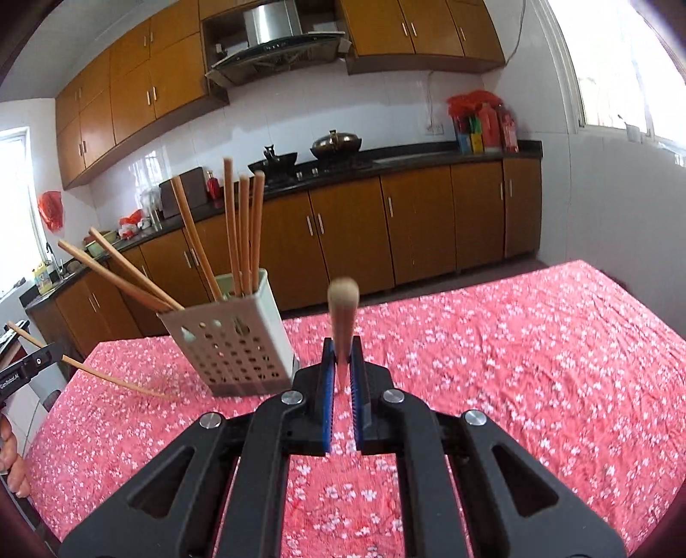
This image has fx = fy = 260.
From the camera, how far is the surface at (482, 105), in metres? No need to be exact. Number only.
1.3
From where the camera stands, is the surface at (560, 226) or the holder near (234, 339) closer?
holder near (234, 339)
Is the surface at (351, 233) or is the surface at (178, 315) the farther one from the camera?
surface at (351, 233)
